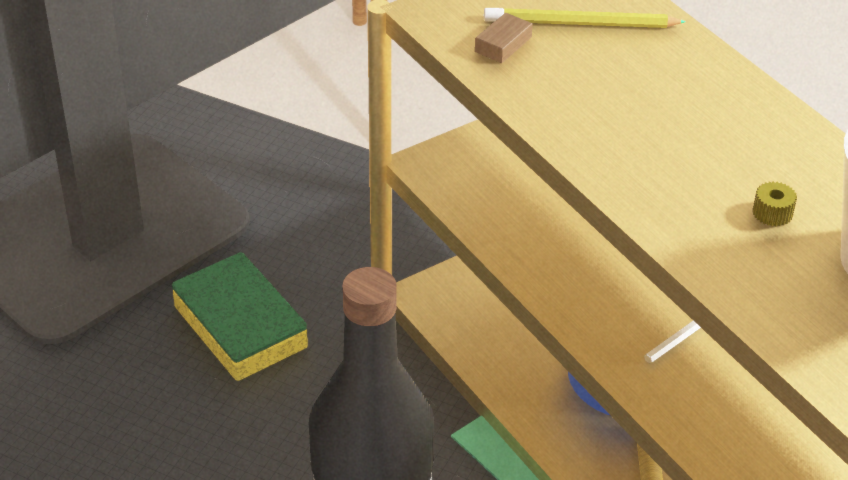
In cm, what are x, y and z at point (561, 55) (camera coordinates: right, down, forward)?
(9.1, -12.3, 107.7)

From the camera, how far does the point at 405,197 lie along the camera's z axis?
3.925 ft

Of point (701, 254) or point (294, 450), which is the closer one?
point (701, 254)

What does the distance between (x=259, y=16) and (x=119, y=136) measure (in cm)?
17.2

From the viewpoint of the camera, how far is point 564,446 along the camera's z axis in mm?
1184

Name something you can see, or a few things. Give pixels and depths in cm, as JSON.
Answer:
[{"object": "block", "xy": [503, 37], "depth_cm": 107.0}, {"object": "bottle", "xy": [371, 396], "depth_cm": 93.5}]

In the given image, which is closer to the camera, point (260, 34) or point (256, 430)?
point (256, 430)

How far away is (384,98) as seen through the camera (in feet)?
3.807

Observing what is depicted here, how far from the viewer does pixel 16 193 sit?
1393 mm

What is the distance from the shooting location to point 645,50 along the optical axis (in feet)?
3.550

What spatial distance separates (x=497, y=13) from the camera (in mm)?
1097

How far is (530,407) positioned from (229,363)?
23.4cm

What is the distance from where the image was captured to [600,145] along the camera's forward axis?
100.8 centimetres

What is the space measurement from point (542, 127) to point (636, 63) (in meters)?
0.095

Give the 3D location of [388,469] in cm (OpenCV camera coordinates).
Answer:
(-2.1, 13.5, 95.3)

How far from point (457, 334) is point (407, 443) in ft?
1.042

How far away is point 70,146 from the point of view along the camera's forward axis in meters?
1.248

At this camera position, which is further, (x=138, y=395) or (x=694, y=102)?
(x=138, y=395)
